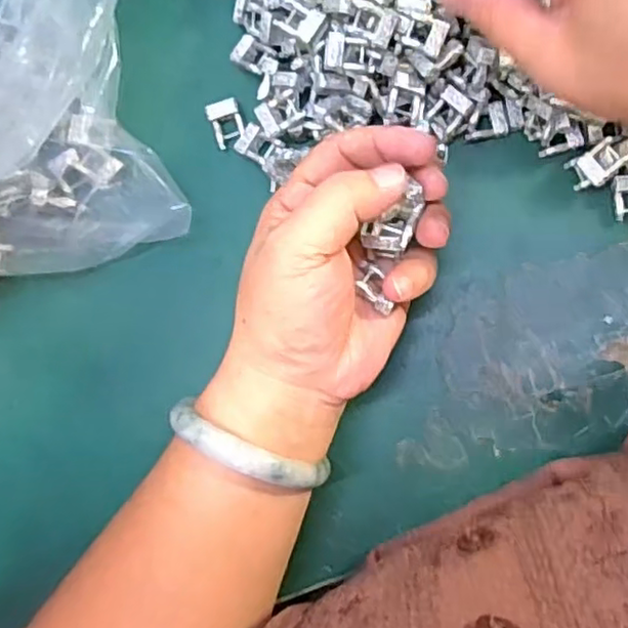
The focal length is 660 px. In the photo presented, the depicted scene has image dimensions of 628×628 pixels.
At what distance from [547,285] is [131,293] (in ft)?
0.690

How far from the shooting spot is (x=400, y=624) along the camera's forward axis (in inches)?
7.89

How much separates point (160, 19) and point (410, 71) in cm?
15.1

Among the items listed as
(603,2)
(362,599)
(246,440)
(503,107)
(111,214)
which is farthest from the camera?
(111,214)

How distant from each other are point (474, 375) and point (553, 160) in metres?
0.113

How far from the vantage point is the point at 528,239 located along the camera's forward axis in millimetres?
311

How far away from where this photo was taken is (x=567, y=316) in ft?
0.997

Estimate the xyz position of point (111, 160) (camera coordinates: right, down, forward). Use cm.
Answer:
(-10.1, -8.0, 34.8)

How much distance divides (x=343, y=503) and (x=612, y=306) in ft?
0.514

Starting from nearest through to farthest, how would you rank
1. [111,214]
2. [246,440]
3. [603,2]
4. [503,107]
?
[603,2], [246,440], [503,107], [111,214]

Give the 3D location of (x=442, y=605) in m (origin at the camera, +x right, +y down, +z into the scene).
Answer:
(0.038, 0.084, 0.198)

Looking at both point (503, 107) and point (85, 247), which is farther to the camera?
point (85, 247)

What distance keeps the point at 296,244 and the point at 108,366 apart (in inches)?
6.44

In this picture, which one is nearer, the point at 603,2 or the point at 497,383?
the point at 603,2

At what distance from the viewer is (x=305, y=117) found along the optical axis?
1.039 ft

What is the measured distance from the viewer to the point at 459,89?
300mm

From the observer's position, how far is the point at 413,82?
11.83 inches

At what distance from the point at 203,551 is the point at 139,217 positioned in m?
0.158

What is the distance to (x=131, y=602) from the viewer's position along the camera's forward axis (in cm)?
26.5

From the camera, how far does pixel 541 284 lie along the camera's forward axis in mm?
308

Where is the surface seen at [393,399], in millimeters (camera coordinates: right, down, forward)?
(40, 40, 319)

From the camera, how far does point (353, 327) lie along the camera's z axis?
0.267m

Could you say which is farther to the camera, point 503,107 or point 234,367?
point 503,107
